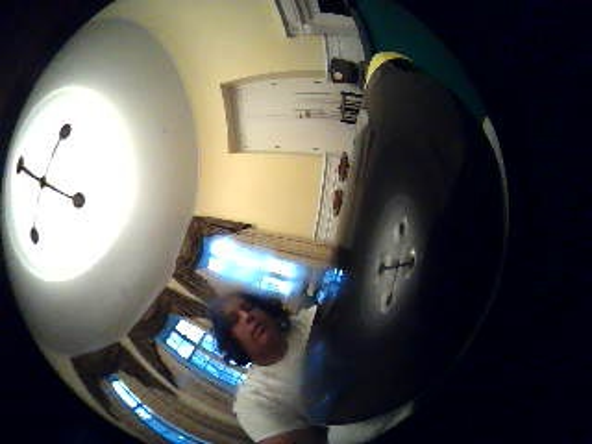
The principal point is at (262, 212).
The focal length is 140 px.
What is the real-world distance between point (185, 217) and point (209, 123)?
85.87 inches

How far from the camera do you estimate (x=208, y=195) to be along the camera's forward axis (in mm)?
3128

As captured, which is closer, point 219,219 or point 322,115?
point 322,115

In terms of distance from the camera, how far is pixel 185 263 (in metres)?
2.744

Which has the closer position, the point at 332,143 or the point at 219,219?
the point at 332,143

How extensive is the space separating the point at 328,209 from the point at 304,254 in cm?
88.7

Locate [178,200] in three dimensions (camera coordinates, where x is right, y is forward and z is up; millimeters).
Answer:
(-1863, 2901, 261)

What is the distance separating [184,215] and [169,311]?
7.065 feet

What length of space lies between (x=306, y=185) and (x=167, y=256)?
3.266 m

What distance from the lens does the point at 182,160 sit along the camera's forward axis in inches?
109.83

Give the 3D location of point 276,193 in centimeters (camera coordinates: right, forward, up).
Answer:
(26.9, 266.0, 35.9)

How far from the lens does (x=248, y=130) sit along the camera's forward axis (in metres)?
2.593

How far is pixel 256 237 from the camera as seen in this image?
261.8 cm

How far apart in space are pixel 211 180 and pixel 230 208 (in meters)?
0.764

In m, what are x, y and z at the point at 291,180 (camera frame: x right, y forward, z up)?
(0.529, 2.542, 0.585)

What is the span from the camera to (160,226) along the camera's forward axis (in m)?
2.589

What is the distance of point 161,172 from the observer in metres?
2.485

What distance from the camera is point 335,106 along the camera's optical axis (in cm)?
189.9

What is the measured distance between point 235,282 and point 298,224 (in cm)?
163.0

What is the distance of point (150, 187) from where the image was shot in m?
2.343
